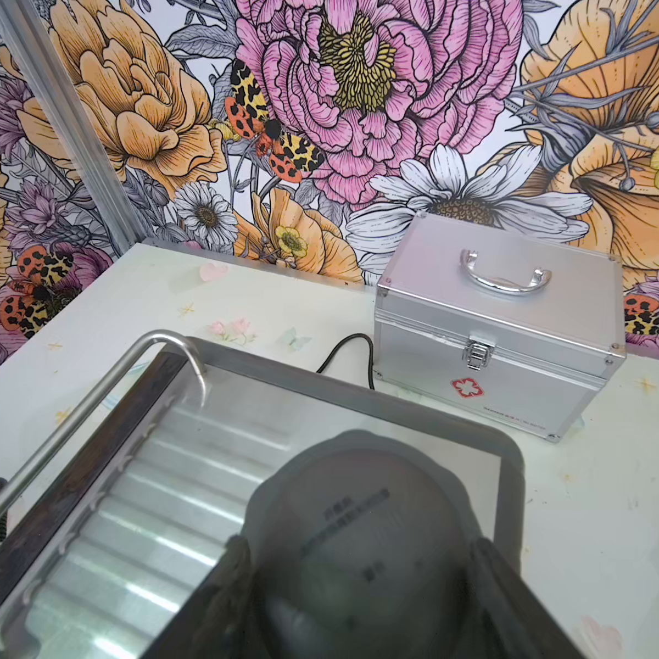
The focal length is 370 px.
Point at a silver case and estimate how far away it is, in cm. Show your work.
Location: (551, 335)
Edge pixels: (381, 276), (620, 363)
Apparent span = √((620 - 381)² + (363 - 276)²) = 254 px
Actual span ≈ 25.4 cm
Distance = focal length × actual span / apparent span = 370 × 25.4 / 254 = 37.0 cm
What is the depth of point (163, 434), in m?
0.181
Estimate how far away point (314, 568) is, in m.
0.091
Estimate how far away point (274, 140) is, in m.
0.540
